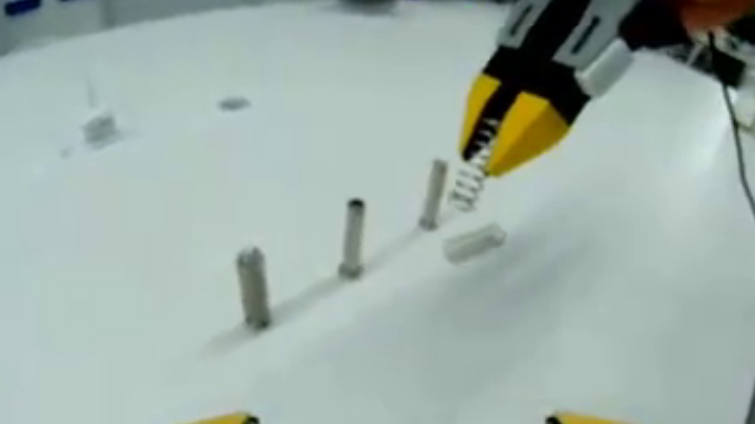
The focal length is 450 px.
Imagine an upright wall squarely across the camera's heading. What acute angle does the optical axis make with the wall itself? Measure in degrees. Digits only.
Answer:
55
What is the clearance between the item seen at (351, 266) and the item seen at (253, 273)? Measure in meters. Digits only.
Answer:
0.062
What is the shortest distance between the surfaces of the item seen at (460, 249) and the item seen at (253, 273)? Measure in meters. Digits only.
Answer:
0.139
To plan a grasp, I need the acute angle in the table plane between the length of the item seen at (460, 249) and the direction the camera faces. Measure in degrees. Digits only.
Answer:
58
